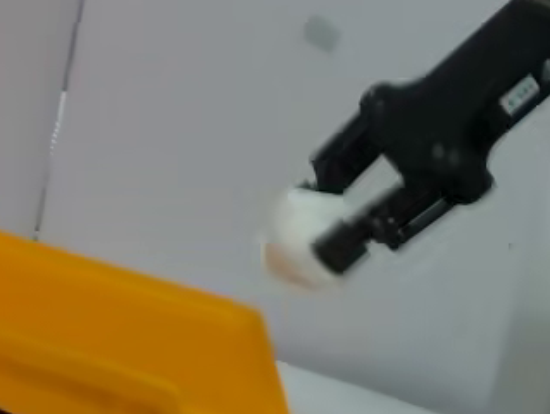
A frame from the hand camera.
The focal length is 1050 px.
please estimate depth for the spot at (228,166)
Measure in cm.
87.4 centimetres from the camera.
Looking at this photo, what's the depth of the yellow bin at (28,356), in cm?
I'd say 42.4 centimetres.
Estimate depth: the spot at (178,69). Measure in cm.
The depth is 87.0 centimetres.
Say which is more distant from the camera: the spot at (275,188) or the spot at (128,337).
The spot at (275,188) sits farther back.
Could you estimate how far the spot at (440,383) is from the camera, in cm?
Depth: 86.5 centimetres.
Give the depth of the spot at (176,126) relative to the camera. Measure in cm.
Close to 87.8 centimetres.
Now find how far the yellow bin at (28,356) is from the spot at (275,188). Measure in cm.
That's roughly 46.2 centimetres.
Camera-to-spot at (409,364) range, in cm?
I'd say 86.7 centimetres.
